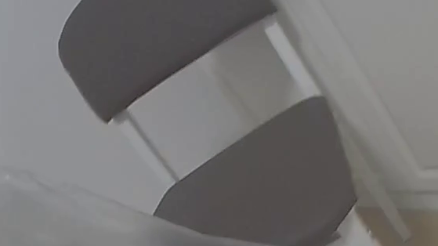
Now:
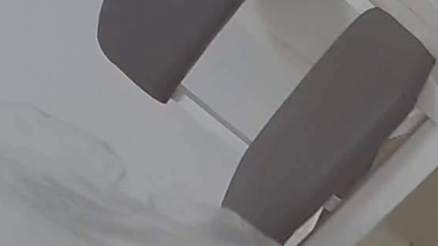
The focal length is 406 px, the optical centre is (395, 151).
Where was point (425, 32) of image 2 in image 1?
[358, 120]
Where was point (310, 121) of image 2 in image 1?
[242, 201]
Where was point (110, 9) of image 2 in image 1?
[78, 21]
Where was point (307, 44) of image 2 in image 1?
[249, 92]
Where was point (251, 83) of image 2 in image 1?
[185, 105]
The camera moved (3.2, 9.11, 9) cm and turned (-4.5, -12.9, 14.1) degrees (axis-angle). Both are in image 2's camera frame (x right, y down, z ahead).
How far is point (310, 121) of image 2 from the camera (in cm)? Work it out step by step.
In image 1: (242, 201)
Lens distortion: too large to triangulate
Depth by eye ≈ 46.1 cm
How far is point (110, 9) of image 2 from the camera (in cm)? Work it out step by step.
In image 1: (78, 21)
Lens distortion: too large to triangulate
Depth by eye ≈ 57.3 cm
